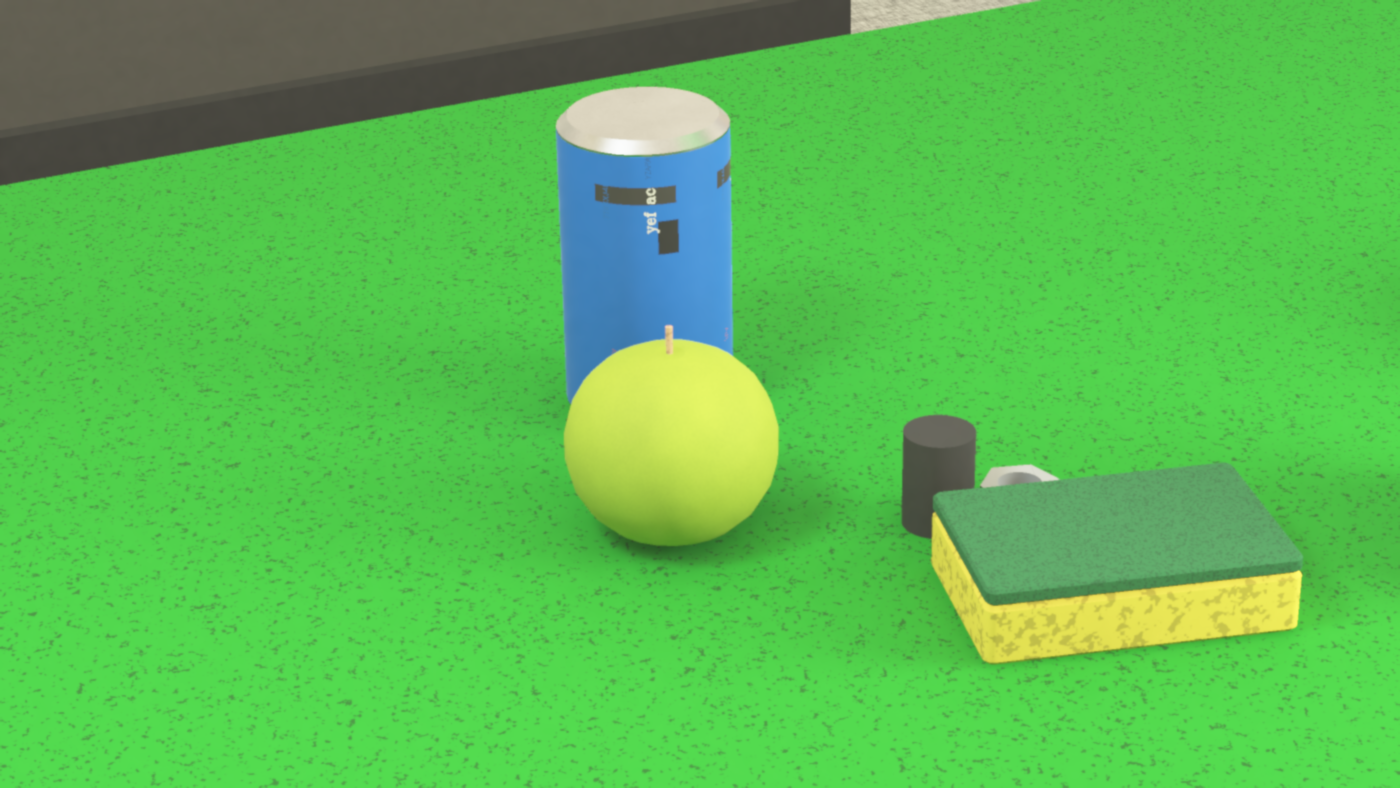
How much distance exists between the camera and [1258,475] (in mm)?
1040

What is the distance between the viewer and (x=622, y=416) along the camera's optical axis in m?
0.96

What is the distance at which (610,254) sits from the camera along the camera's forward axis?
1.04 meters

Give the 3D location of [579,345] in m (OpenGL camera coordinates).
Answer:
(-0.047, 0.019, -1.071)

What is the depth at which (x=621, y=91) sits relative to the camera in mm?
1072

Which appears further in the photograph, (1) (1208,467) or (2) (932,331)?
(2) (932,331)

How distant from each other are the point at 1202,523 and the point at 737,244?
1.161 feet

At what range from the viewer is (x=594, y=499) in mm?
976

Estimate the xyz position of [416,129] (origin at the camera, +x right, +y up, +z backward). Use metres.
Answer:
(-0.141, 0.132, -1.383)

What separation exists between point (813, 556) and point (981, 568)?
8.6 centimetres

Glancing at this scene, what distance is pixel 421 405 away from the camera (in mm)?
1104

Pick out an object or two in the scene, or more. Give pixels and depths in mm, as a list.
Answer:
- sponge (1114,562): 924 mm

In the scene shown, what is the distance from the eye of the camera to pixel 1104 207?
1.28 metres

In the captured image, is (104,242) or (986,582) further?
(104,242)

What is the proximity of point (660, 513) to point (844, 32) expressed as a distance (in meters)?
1.15

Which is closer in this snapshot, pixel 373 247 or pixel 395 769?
pixel 395 769

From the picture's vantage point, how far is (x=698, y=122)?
1040 millimetres

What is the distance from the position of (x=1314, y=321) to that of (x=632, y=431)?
350mm
